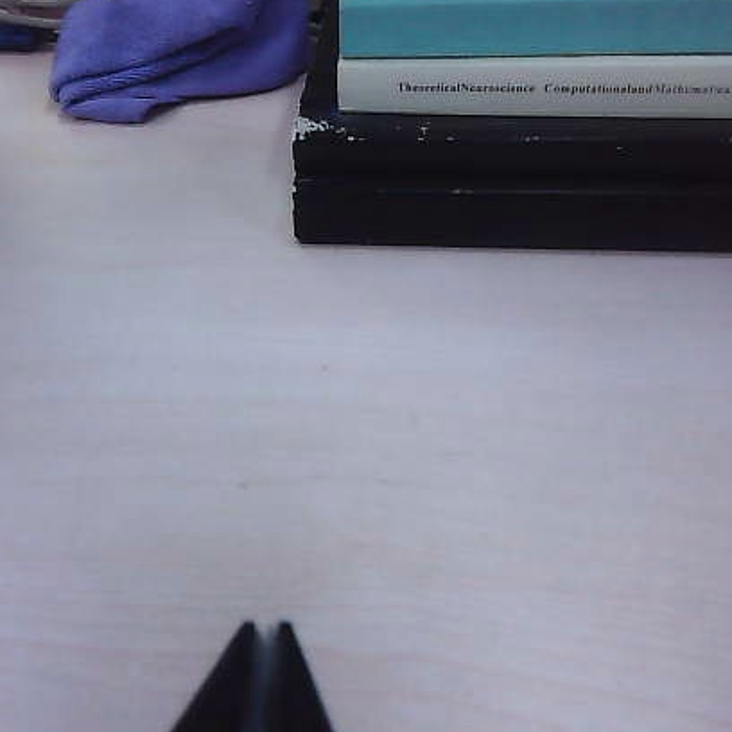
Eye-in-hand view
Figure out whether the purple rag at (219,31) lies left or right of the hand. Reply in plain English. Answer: Measured against the claw, the purple rag at (219,31) lies left.
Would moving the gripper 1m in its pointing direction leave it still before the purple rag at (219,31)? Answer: No.
